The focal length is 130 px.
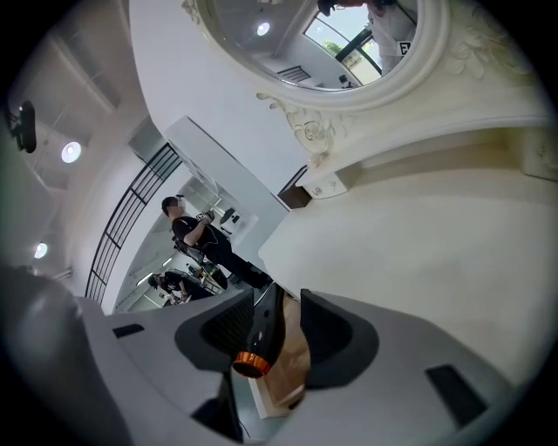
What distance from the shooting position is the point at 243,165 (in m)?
1.01

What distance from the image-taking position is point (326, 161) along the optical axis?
1.224 ft

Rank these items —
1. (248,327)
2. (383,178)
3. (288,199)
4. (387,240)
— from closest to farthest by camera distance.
(248,327) < (387,240) < (383,178) < (288,199)

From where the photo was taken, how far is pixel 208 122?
0.73 meters

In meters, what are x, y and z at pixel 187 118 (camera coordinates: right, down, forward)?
(-0.769, -0.908, 0.805)

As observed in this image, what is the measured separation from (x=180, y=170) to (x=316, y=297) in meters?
3.55

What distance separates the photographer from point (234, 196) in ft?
3.33

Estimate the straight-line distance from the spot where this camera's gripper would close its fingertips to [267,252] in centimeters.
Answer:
39.8

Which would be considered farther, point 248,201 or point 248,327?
point 248,201

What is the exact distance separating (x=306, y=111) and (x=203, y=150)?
0.94 meters

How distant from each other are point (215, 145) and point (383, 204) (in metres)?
1.18

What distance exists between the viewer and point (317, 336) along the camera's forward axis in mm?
79

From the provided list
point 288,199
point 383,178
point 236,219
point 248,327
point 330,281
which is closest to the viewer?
point 248,327

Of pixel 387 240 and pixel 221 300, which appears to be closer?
pixel 221 300

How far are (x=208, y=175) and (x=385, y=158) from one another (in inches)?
42.82

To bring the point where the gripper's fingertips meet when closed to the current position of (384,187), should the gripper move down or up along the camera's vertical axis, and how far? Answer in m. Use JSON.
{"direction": "up", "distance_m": 0.135}

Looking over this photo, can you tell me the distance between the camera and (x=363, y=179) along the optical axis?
0.32m

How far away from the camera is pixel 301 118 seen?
33.9 cm

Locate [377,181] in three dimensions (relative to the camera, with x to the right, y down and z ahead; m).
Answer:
(0.239, -0.106, 0.266)

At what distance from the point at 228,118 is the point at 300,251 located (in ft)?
2.53

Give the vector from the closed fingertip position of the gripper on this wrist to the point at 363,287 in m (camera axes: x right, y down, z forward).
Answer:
(0.126, 0.035, 0.050)

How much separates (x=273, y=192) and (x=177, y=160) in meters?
3.03

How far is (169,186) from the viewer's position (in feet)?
7.97

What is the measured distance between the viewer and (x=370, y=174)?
304 millimetres

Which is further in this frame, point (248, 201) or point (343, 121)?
point (248, 201)

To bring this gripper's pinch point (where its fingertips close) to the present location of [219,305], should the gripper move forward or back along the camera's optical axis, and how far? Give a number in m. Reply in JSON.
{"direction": "back", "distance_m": 0.032}

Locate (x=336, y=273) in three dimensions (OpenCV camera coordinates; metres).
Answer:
(0.101, 0.083, 0.211)
